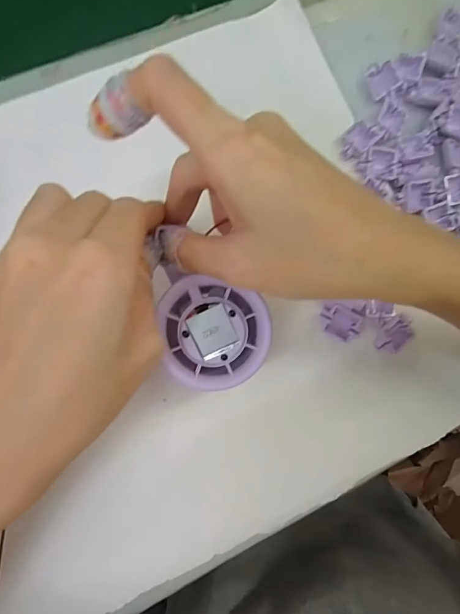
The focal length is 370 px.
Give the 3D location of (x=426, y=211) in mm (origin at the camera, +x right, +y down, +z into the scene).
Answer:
(134, -61, 258)

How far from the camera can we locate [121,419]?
221mm

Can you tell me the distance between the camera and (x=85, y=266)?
12.5 centimetres

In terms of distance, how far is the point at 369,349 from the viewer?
24.0cm

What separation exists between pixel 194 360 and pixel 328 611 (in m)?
0.163

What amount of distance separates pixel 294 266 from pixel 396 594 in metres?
0.199

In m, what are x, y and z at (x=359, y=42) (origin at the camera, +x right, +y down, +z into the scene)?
(0.095, -0.185, 0.293)

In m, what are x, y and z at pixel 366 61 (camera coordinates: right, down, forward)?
(0.099, -0.170, 0.287)

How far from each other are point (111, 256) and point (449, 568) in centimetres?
28.2

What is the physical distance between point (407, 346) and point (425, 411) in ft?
0.143

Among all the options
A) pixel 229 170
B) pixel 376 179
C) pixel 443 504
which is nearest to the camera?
pixel 229 170

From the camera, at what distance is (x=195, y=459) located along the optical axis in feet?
0.732

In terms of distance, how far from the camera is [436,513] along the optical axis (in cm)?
87.8

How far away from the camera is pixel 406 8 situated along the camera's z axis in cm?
29.9

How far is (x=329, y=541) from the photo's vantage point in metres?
0.261

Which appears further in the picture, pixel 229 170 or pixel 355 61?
pixel 355 61

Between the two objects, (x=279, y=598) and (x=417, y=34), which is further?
(x=417, y=34)

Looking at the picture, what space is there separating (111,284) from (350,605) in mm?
215

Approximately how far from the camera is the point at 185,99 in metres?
0.140

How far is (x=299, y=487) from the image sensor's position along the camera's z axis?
214mm

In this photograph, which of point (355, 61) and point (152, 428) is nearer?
point (152, 428)

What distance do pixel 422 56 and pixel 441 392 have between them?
23.3 cm

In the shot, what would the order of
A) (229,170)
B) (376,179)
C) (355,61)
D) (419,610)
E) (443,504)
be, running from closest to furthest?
(229,170) < (419,610) < (376,179) < (355,61) < (443,504)
